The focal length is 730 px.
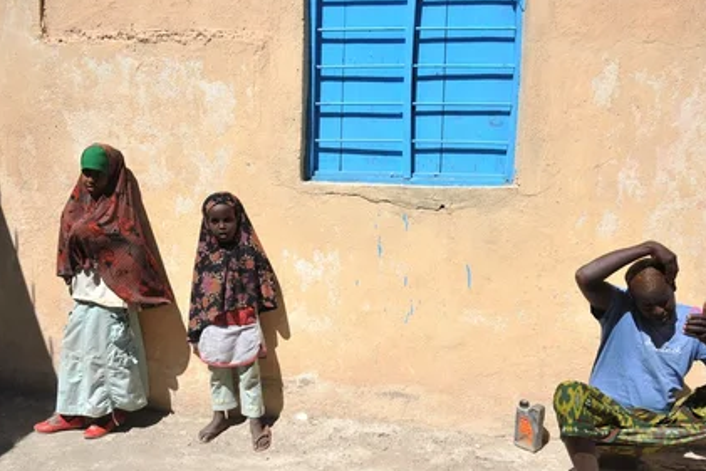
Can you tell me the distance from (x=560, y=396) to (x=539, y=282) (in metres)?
0.91

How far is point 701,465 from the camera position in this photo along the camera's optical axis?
347 centimetres

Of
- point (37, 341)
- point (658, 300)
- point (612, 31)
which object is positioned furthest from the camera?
point (37, 341)

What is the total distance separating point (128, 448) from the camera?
3845 millimetres

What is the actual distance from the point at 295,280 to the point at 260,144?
75cm

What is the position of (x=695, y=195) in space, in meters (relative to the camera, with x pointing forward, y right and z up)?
(3.51, 1.68, 0.20)

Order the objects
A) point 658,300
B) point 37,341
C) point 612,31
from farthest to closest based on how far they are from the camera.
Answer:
point 37,341 > point 612,31 > point 658,300

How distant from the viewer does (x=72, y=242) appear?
3908 millimetres

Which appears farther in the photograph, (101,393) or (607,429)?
(101,393)

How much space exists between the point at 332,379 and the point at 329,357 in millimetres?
126

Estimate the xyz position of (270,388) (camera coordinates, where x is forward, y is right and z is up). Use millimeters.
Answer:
(4086, -461, -860)

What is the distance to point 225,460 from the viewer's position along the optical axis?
12.1 ft

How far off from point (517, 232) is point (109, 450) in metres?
2.40

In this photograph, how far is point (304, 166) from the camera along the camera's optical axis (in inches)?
155

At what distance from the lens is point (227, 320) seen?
382 cm

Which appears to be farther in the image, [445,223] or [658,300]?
[445,223]

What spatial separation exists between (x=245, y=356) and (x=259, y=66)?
152 centimetres

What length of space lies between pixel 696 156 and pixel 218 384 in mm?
2707

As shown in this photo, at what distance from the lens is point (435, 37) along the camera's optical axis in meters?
3.76

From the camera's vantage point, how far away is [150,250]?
159 inches

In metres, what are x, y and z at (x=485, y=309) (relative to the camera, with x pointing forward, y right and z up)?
(3.77, 0.69, -0.39)

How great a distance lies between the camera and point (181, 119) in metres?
3.97

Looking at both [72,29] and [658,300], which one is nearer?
[658,300]
